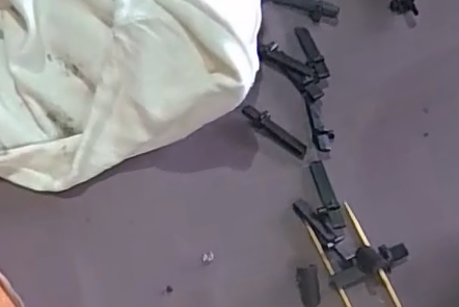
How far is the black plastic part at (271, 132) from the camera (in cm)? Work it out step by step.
Endpoints: (244, 106), (304, 157)
True span ≈ 3.7 cm
Span in the image = sqrt((304 - 244)^2 + (157 - 106)^2) = 79 px
Focal length ≈ 590 px
Distance from the camera = focal length * true span / span in the image = 590 * 3.7 / 79 = 27.6 cm
